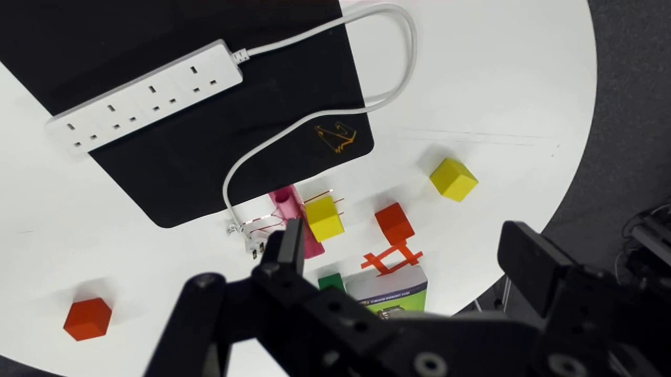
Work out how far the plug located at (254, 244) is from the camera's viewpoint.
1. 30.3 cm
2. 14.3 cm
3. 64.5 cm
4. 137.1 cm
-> 3
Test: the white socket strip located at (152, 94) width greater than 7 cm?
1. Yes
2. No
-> 2
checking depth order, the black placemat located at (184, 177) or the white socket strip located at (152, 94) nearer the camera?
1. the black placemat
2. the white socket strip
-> 2
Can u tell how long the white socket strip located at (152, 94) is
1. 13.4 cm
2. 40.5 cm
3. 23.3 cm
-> 3
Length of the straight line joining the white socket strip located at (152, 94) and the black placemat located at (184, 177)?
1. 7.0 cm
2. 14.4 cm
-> 2
